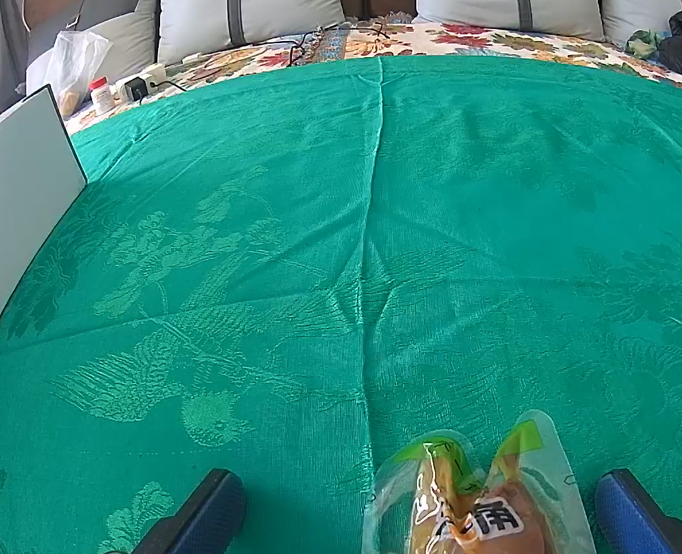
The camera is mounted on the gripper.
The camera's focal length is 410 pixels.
The distance from the camera to the green bedspread @ <479, 228> is 17.7 centimeters.
Looking through the camera, the spot at pixel <181, 513> is about 8.1 centimeters away.
The camera's distance to the spot at pixel <288, 283> comes out to 16.8 centimeters.
The distance between the lens and the spot at pixel <578, 192> is 19.2 centimeters.
The spot at pixel <674, 171> lies at roughly 20.8 centimeters from the camera.
From the viewpoint of this photo, the spot at pixel <74, 426> is 13.5 centimeters away.
From the look of it, the spot at pixel <395, 415> is 11.8 centimeters from the camera.
